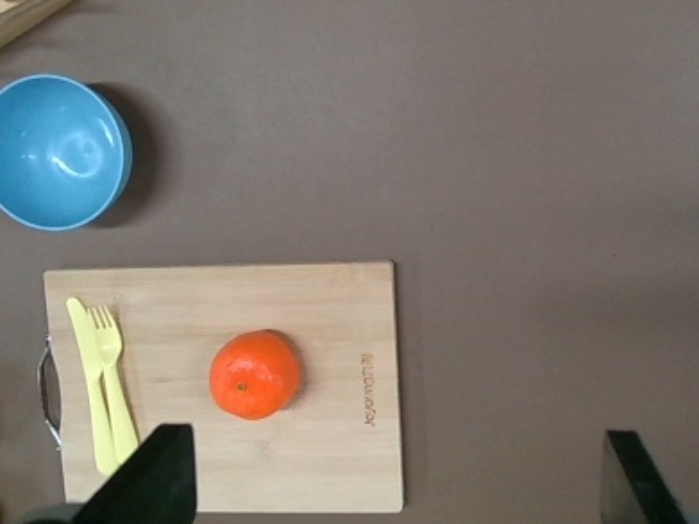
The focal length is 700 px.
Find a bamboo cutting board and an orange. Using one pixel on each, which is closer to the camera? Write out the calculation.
Bamboo cutting board: at (328, 453), depth ≈ 64.9 cm
Orange: at (256, 376), depth ≈ 58.6 cm
Compare the depths: 58.6 < 64.9
Closer: orange
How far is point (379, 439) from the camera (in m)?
0.645
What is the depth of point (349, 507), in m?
0.654
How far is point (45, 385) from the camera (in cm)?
66.7
